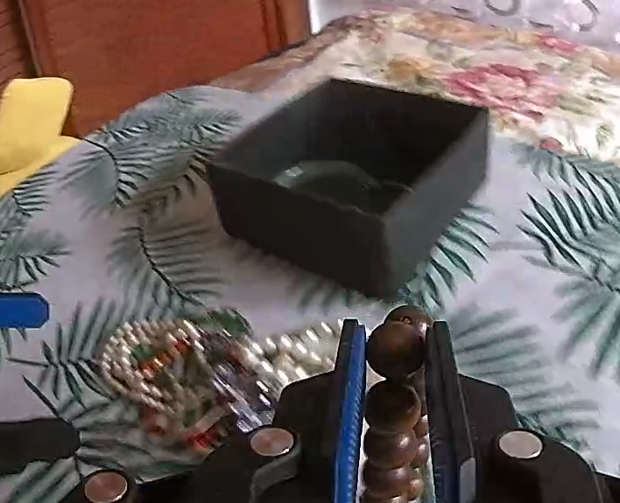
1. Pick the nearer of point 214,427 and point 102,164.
point 214,427
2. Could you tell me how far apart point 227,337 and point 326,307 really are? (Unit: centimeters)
5.5
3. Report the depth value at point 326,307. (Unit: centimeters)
28.5
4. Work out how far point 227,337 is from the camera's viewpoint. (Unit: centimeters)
27.3
